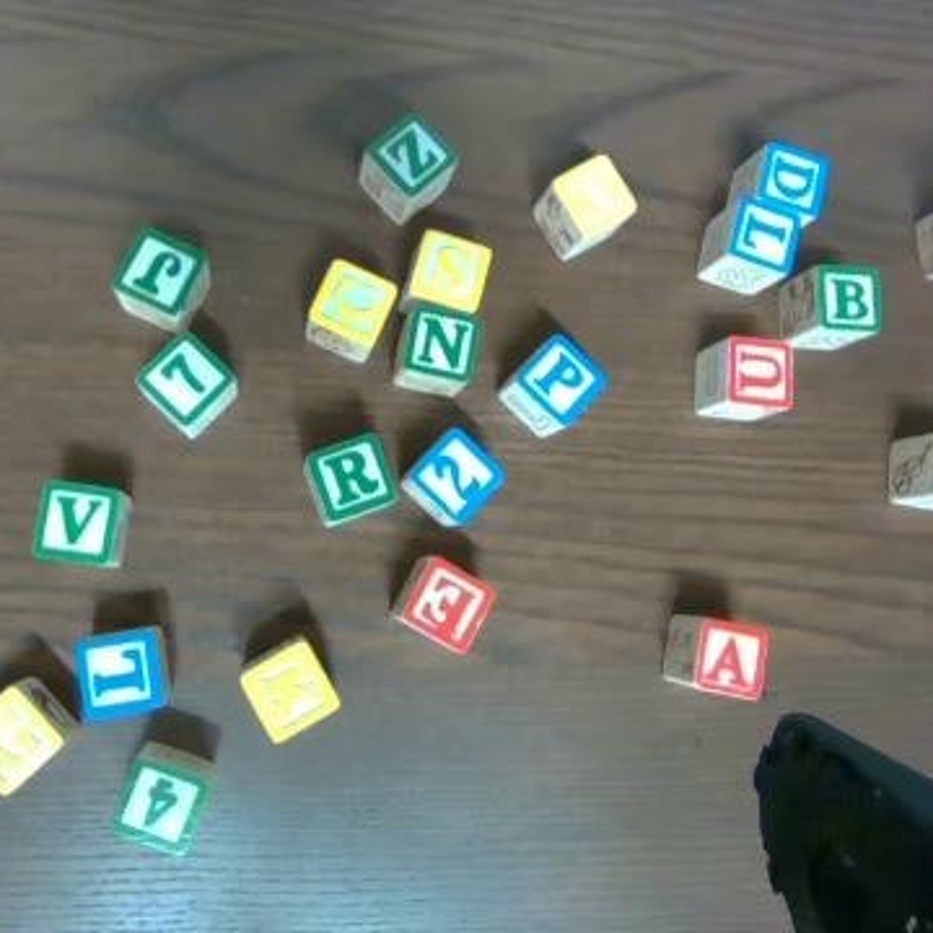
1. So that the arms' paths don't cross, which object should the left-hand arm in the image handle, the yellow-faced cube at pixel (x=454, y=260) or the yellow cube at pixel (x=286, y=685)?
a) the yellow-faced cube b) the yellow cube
b)
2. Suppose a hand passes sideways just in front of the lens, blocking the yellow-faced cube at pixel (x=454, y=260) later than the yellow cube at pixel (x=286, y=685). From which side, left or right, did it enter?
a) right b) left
b)
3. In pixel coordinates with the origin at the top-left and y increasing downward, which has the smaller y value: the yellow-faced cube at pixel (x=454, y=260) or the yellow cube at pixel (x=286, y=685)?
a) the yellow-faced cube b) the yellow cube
a)
